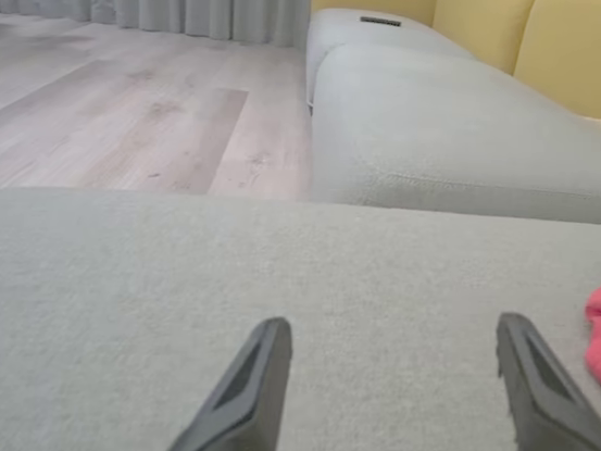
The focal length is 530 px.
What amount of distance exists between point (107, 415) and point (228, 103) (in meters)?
2.11

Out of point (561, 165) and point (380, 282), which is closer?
point (380, 282)

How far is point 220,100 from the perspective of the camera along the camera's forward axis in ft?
7.50

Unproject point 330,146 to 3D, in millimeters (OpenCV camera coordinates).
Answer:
(55, -135, 941)

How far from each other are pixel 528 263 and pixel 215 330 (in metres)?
0.24

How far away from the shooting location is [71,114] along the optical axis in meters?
1.94

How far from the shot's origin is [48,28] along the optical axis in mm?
3396

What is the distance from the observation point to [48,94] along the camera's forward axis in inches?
84.51

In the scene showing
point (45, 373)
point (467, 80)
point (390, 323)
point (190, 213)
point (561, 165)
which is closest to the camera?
point (45, 373)

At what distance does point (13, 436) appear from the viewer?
0.24 meters

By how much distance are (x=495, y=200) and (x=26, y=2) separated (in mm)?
3827

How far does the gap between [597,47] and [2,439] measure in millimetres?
1346

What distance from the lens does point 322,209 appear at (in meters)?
0.48

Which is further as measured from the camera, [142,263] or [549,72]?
[549,72]

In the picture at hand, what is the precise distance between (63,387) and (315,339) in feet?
0.41

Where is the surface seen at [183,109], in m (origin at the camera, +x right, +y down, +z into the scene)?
(-0.424, -0.426, 2.135)

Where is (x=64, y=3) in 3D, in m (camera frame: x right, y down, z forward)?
(-1.442, -1.367, 3.714)

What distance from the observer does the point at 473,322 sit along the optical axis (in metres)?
0.31

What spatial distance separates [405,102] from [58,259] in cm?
69.8

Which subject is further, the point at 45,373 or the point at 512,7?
the point at 512,7

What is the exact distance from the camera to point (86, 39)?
10.457 feet

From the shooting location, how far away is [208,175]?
61.12 inches

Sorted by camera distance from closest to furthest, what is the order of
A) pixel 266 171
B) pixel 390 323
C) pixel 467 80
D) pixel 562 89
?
pixel 390 323, pixel 467 80, pixel 562 89, pixel 266 171
